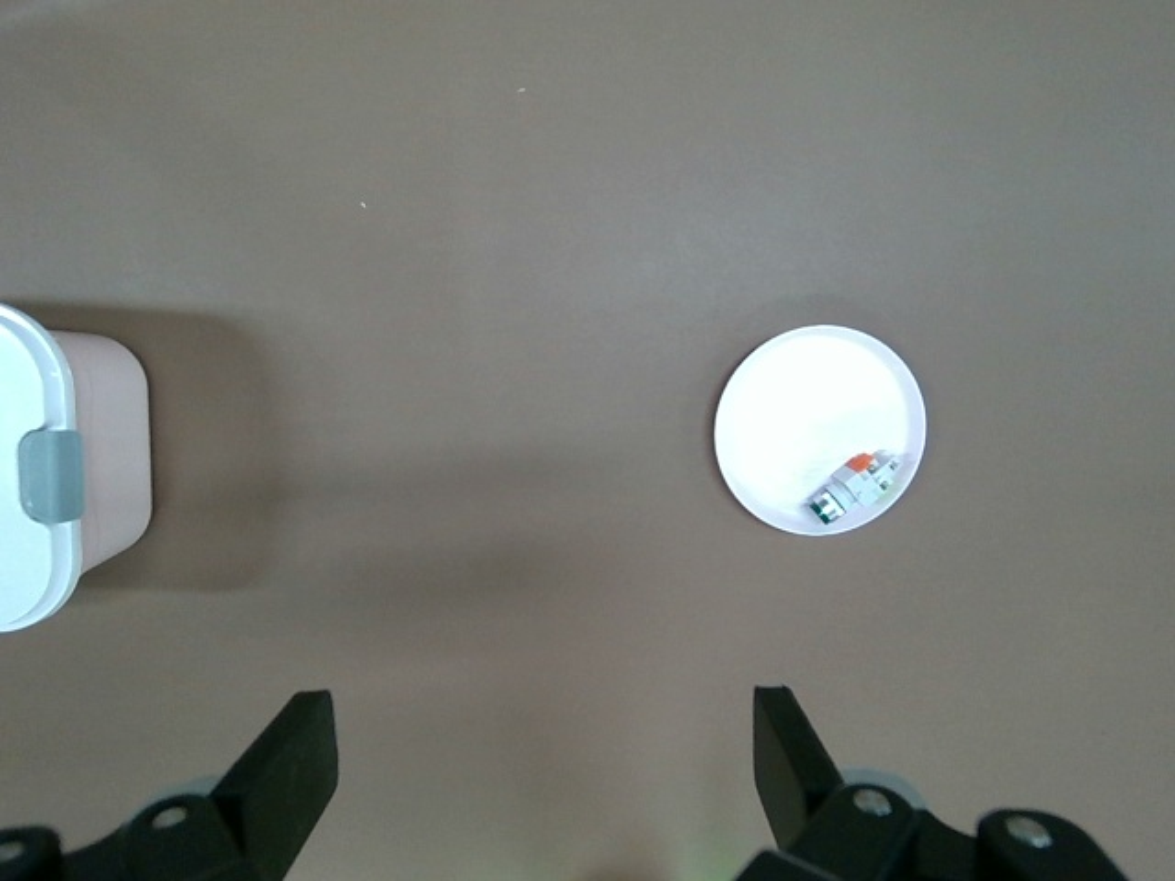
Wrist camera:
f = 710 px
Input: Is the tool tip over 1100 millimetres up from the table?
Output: No.
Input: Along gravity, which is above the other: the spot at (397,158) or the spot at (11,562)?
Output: The one that's higher is the spot at (11,562).
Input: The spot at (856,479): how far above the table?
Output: Relative to the table, the height of the spot at (856,479) is 36 millimetres.
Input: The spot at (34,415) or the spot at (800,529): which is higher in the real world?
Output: The one that's higher is the spot at (34,415).
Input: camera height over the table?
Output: The lens's height over the table is 633 millimetres.
